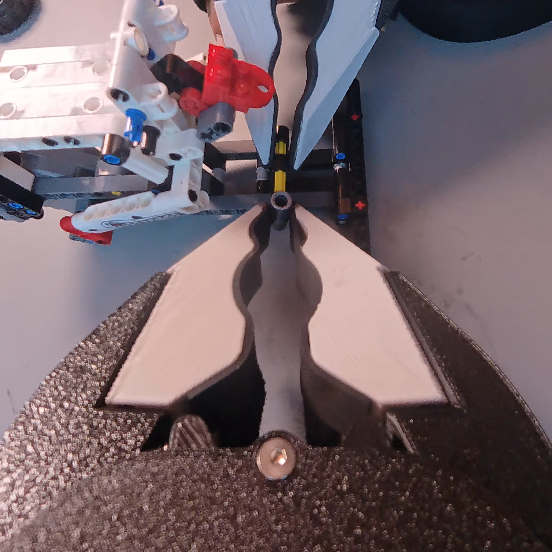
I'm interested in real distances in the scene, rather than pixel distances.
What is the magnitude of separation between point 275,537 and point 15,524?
0.122 feet

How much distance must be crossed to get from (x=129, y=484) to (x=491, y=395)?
0.065m

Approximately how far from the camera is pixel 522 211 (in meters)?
0.146

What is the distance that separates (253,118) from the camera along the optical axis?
0.139m

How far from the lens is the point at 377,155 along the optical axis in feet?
0.556

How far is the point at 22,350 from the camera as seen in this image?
0.199 m

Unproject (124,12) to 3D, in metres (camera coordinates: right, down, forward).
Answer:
(-0.046, -0.080, 0.095)

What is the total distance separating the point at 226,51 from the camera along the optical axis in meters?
0.103

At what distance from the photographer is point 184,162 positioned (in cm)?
12.5

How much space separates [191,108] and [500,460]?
122 mm

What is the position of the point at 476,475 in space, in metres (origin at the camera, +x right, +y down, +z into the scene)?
(0.032, 0.031, 0.056)

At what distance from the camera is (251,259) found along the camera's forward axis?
0.336 feet

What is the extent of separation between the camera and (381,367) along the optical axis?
7.2 cm

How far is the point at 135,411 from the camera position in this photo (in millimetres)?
66

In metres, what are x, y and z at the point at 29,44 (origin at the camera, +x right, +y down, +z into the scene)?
(-0.204, -0.194, 0.268)

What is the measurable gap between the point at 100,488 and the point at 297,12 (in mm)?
256
